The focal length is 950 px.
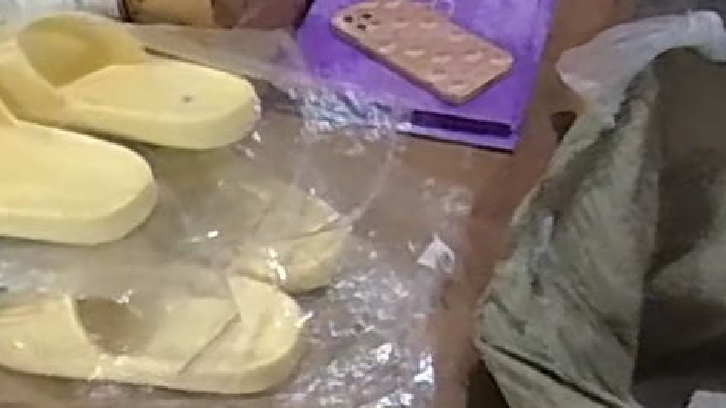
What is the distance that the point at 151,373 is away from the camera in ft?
1.962

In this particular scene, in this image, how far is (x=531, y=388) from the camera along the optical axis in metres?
0.524

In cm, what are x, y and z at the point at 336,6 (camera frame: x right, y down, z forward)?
(-2.3, -17.3, 84.5)

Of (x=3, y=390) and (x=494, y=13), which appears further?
(x=494, y=13)

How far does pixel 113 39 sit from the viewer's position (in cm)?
69.7

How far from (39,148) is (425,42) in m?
0.343

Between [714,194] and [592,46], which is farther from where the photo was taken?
[714,194]

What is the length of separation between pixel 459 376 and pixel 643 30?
0.812 ft

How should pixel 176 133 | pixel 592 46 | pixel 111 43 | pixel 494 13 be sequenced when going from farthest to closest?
pixel 494 13 > pixel 111 43 > pixel 176 133 > pixel 592 46

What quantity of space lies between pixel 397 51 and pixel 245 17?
0.463 ft

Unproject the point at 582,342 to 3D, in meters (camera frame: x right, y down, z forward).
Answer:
(0.140, 0.088, 0.600)

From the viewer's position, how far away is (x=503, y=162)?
0.739m

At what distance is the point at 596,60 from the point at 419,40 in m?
0.270

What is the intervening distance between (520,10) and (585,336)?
0.354m

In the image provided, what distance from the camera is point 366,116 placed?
24.08 inches

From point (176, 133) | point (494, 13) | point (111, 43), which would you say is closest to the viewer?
point (176, 133)

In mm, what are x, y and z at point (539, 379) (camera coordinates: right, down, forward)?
(98, 98, 525)

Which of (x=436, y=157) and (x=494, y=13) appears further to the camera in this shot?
(x=494, y=13)

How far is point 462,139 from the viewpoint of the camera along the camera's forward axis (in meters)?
0.776

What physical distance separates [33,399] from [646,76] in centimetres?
43.3

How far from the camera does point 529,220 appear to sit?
0.601 m

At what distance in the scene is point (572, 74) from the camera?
0.578 meters

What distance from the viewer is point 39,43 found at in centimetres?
71.6
